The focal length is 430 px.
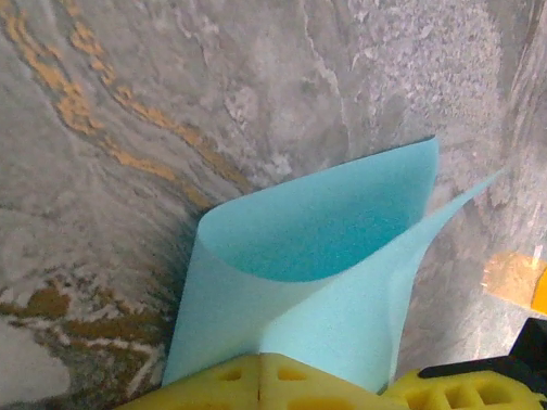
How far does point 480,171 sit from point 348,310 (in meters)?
0.089

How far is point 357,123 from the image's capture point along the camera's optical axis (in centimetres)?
9.6

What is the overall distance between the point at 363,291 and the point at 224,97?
0.252 feet

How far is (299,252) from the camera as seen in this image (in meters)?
0.093

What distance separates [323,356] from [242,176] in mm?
65

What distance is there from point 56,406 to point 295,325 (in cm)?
5.6

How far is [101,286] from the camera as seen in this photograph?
0.194ft

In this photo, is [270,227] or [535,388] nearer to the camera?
[270,227]

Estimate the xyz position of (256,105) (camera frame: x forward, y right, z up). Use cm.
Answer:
(7.2, -0.3, 1.7)

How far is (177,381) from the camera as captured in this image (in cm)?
7.4

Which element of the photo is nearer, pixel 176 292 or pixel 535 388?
pixel 176 292

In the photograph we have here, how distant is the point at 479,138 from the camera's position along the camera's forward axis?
0.519 feet

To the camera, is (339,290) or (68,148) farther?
(339,290)

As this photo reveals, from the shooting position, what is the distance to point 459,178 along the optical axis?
0.155 metres

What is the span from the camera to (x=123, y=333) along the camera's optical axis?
64 millimetres

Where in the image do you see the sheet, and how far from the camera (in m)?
(331, 229), 0.100 m

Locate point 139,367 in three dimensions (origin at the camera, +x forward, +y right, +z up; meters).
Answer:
(0.068, -0.022, -0.027)

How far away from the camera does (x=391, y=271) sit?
0.436ft
